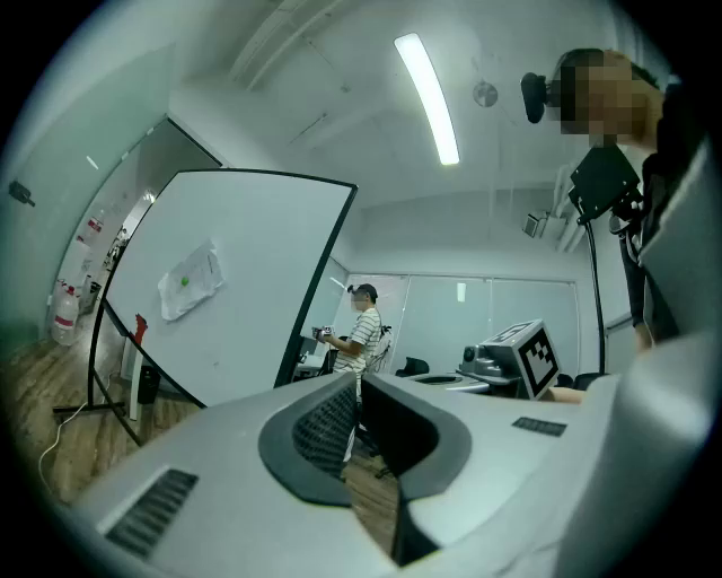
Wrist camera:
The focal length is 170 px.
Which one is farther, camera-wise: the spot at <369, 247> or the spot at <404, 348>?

the spot at <369, 247>

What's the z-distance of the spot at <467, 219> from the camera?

~2.13 m

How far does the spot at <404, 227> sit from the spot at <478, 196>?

~1.28 m

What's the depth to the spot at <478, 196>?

~2.11 m

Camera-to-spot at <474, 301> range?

~1.81 m

